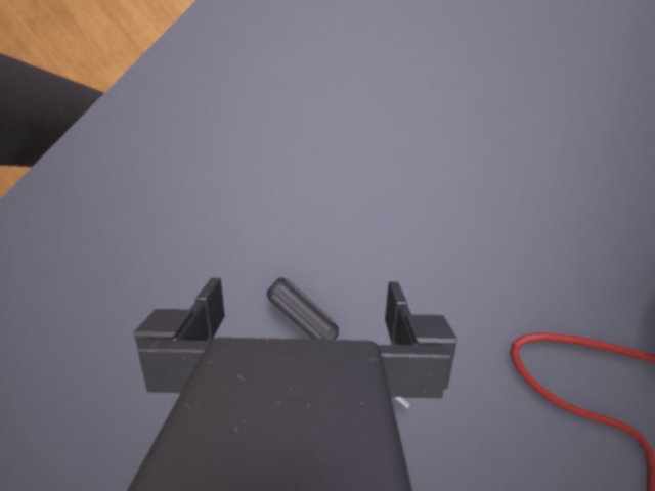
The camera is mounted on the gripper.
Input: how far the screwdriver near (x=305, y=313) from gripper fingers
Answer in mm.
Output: 81
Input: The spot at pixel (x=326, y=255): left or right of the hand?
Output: right
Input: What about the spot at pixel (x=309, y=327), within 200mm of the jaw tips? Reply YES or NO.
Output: YES
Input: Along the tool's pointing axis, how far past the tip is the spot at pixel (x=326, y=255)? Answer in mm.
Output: 89
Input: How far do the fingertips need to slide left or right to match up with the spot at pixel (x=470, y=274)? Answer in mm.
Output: right by 121
